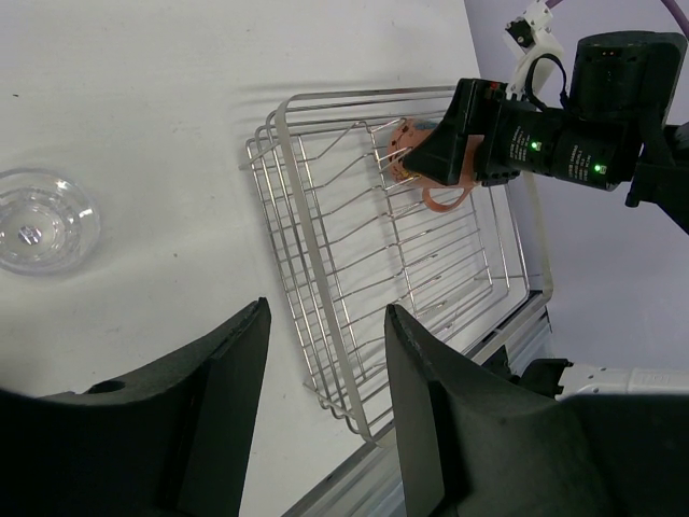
Along the camera's viewing axis, the point at <283, 110> is 13.1 inches out.
Of the point at <199, 122> and the point at <165, 488>, the shallower in depth is the point at <165, 488>.
From the viewpoint of this photo, the point at <346, 151> is 19.9 inches away.
